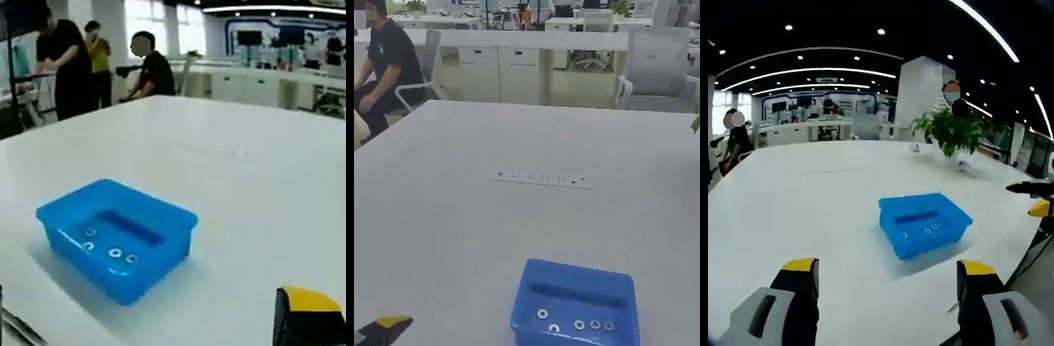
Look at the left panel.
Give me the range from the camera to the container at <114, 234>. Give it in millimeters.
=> 347 mm.
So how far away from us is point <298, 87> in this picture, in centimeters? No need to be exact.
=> 318 cm.
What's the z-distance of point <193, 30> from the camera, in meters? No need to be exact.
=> 5.72 m.
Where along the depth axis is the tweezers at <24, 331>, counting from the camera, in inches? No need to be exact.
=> 8 in.
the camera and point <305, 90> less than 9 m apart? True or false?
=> True.
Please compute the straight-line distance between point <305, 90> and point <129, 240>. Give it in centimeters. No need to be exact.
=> 419 cm.
